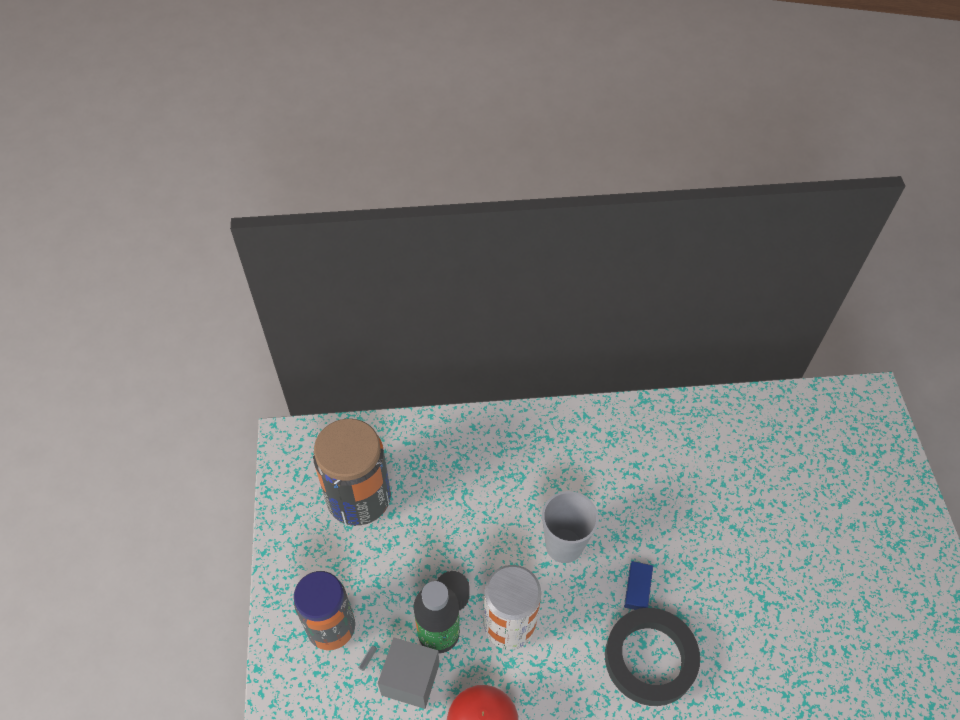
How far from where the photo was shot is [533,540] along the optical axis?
1.24 meters

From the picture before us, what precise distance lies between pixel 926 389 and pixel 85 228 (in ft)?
6.77

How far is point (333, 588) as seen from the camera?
1079 millimetres

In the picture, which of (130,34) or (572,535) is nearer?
(572,535)

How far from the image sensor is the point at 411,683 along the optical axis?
1.08 metres

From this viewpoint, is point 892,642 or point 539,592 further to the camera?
point 892,642

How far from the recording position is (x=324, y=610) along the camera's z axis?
1.06 m

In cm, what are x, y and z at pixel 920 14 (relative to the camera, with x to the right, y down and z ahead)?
(134.8, -105.7, 285.6)

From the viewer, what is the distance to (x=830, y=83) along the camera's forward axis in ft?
8.82

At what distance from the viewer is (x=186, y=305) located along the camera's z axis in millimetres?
2231

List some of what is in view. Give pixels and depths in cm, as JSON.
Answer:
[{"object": "jar", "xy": [352, 471], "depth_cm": 113.5}, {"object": "can", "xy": [511, 606], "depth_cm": 106.8}]

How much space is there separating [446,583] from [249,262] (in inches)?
21.39

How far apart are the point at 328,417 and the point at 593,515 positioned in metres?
0.42

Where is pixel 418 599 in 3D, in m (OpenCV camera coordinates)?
(-0.072, 0.279, 1.086)

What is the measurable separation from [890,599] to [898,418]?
280mm

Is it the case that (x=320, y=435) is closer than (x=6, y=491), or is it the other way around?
(x=320, y=435)

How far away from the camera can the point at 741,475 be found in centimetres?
129.9

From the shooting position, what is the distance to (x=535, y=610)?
1073 millimetres
